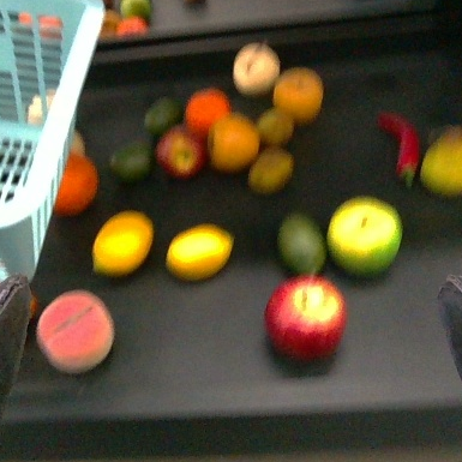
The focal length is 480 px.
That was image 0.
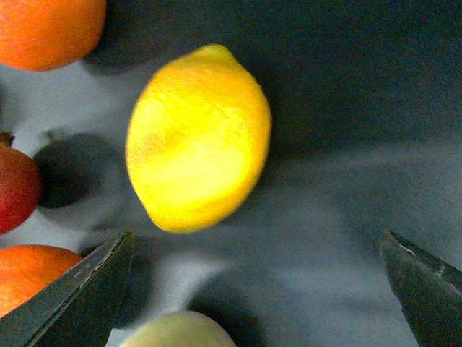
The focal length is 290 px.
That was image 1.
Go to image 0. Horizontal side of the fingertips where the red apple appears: right
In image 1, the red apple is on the left.
